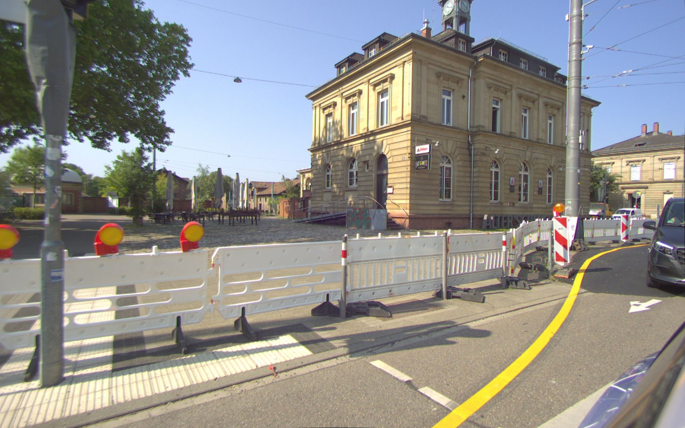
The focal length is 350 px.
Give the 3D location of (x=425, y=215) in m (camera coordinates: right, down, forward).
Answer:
(4.99, 0.33, 20.08)

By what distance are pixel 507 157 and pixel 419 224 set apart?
846 centimetres

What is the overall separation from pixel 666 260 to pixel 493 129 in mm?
20353

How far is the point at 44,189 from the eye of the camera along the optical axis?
37.0 m

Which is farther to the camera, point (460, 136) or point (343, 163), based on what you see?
point (343, 163)

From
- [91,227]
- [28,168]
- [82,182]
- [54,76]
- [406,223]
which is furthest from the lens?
[82,182]

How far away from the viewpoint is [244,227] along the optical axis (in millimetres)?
22230

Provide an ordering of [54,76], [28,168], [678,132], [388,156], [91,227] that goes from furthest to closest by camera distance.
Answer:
[678,132] > [28,168] > [91,227] > [388,156] > [54,76]

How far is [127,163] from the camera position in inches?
1651

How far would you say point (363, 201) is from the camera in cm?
2338

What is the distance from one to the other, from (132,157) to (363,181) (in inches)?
1316

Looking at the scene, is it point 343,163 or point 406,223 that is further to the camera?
point 343,163

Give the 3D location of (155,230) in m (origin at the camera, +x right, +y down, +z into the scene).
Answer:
(-10.98, 1.17, 21.36)

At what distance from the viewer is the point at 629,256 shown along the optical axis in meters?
10.8

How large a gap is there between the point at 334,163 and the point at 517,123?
42.3 feet

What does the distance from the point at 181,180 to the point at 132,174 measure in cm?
3588

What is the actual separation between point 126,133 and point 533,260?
94.3 ft

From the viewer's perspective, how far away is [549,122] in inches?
1018

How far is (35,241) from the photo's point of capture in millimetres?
13901

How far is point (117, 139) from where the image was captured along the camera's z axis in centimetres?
2276

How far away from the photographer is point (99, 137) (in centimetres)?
2576

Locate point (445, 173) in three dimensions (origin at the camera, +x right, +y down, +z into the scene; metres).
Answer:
(6.51, -2.12, 21.37)

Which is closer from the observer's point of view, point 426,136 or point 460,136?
point 426,136
